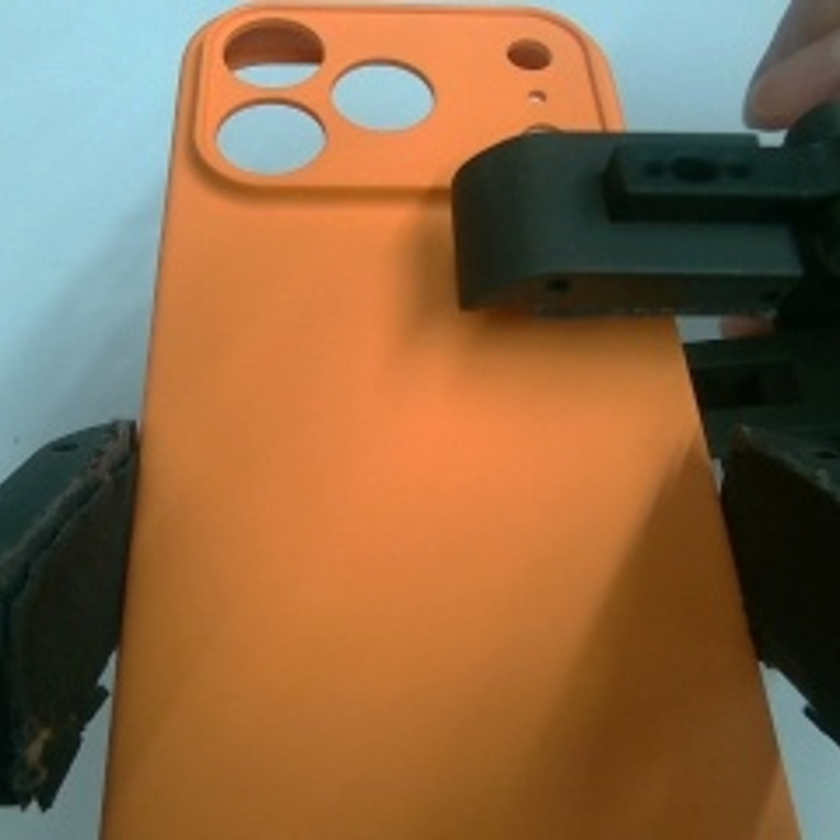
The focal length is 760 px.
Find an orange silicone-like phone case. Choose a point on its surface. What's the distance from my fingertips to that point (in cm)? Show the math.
Where the fingertips would meet: pixel (433, 463), depth ≈ 11.2 cm
Orange silicone-like phone case: pixel (439, 656), depth ≈ 8.7 cm
Forward = object depth − fingertip depth = 8.7 − 11.2 = -2.5 cm
Right of the fingertips ≈ -0.2 cm
Down from the fingertips ≈ 2.1 cm
Total distance = √(forward² + right² + down²) = √((-2.5)² + (-0.2)² + 2.1²) = 3.3 cm
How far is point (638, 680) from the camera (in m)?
0.087
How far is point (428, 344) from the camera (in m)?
0.106
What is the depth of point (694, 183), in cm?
8.3
